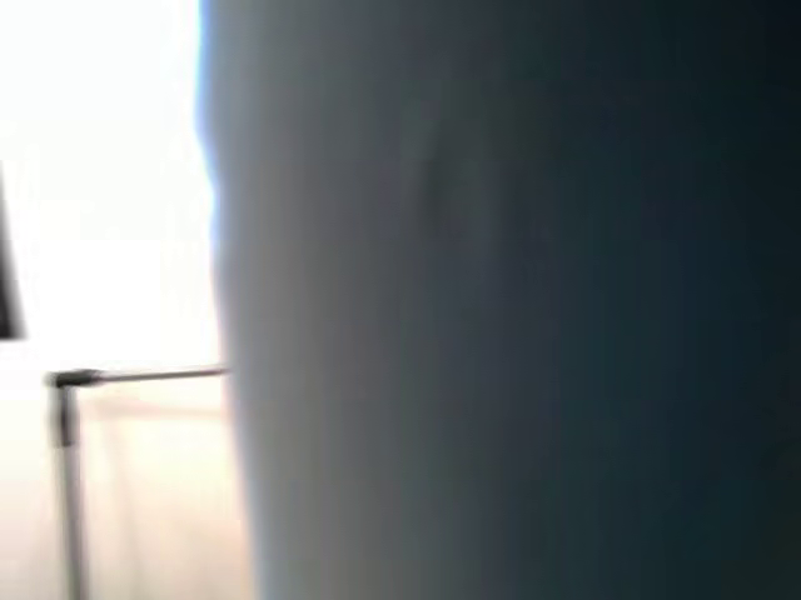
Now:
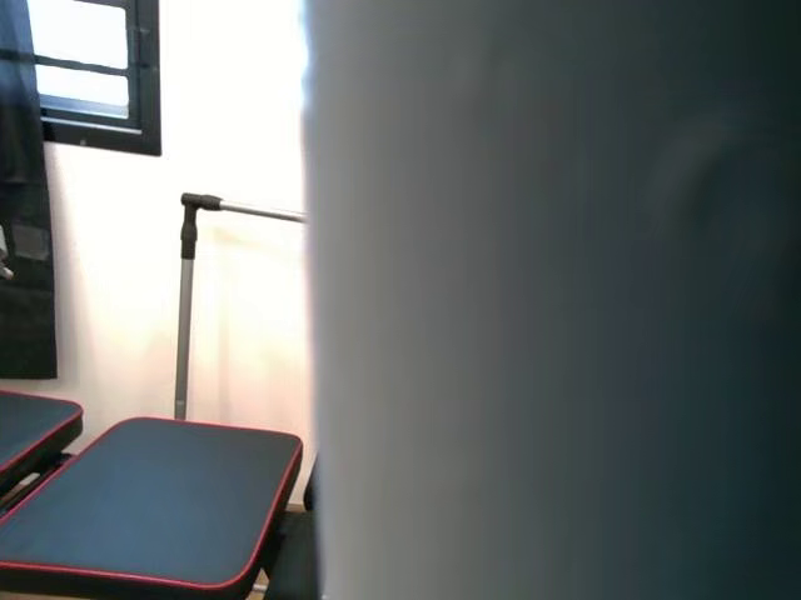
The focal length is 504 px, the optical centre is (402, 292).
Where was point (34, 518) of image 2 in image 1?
out of view
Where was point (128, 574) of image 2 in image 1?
out of view
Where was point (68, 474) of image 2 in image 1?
out of view
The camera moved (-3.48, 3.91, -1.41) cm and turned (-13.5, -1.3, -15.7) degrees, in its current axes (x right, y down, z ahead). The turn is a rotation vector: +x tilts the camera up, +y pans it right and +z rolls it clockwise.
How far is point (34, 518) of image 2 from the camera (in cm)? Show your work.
Match in image 1: out of view, so can't triangulate
Depth by eye ≈ 75.8 cm
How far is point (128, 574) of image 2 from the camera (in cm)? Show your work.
Match in image 1: out of view, so can't triangulate
Depth by eye ≈ 71.8 cm
